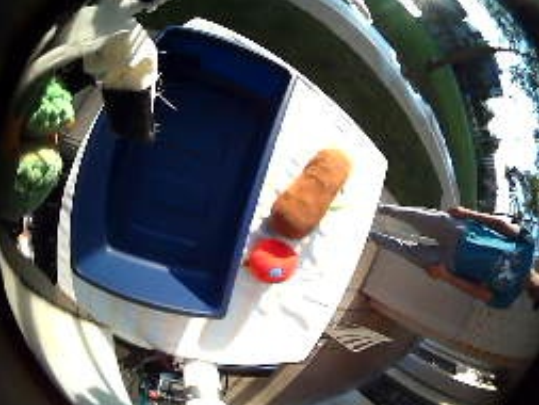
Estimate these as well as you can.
Prompt: Let me know whether the long brown plush toy at (301, 207) exceeds 10 cm in width. (yes/no)
Response: No.

Prompt: The small red toy at (271, 263): how wide? No need to be exact.
Response: Around 8 cm.

Prompt: Camera-to-small red toy at (271, 263) range? No need to be exact.
Response: Around 24 cm.

